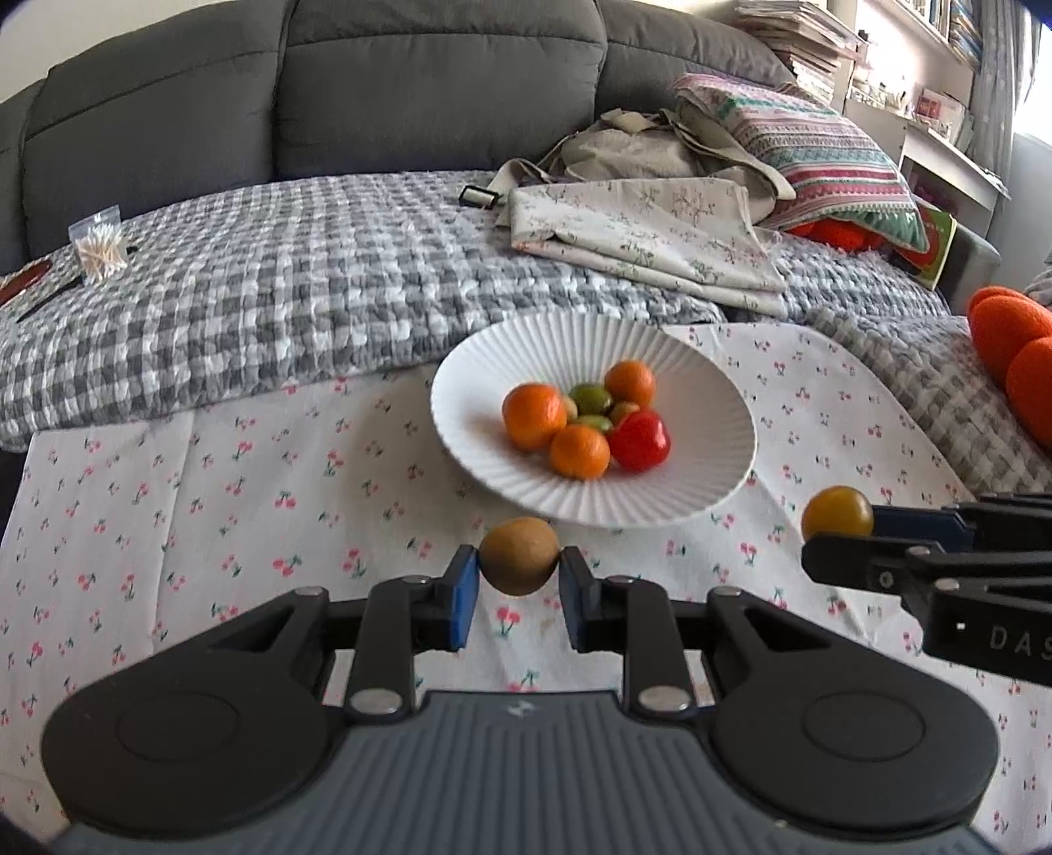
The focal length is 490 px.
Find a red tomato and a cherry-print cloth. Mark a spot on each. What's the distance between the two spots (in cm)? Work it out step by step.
Red tomato: at (640, 439), depth ≈ 29.6 cm
Cherry-print cloth: at (231, 474), depth ≈ 29.7 cm
Difference in the image plane ≈ 27.5 cm
Depth difference = 29.7 - 29.6 = 0.1 cm
Total distance = √(difference in the image plane² + depth difference²) = √(27.5² + 0.1²) = 27.5 cm
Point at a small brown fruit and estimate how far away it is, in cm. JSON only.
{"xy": [520, 556], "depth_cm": 13.8}
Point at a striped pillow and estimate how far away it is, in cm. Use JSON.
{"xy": [809, 152], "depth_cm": 53.0}
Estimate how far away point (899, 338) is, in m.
0.397
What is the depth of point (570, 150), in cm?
67.9
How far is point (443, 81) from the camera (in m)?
0.657
